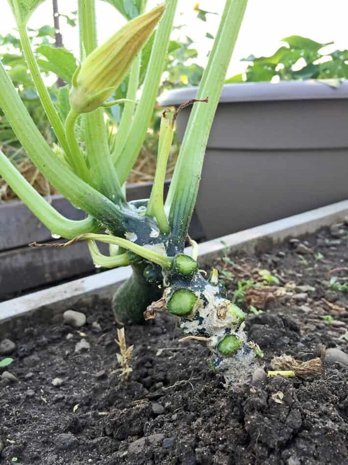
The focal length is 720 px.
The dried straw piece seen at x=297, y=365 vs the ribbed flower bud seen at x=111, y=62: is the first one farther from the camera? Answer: Yes.
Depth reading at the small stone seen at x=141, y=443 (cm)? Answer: 49.2 centimetres.
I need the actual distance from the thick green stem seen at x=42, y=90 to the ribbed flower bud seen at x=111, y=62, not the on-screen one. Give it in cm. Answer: 7.7 centimetres.
